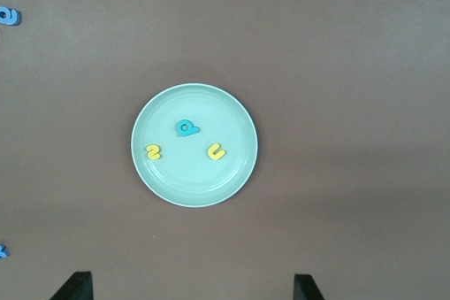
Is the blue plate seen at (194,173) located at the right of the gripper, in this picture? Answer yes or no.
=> no
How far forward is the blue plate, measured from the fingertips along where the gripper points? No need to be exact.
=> around 41 centimeters
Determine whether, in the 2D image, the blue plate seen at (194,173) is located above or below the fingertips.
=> above
